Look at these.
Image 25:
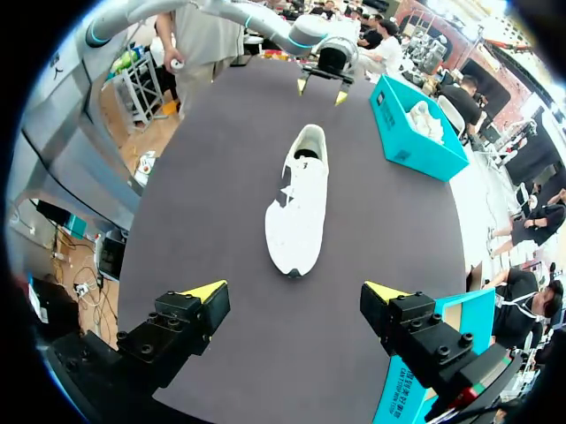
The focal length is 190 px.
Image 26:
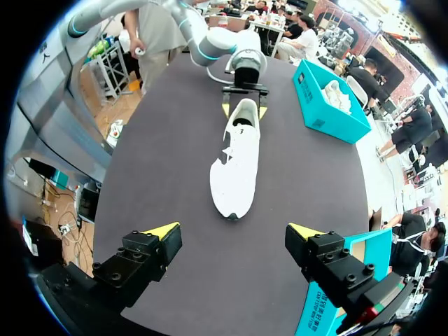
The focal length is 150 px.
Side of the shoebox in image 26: right.
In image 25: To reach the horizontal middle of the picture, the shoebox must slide left.
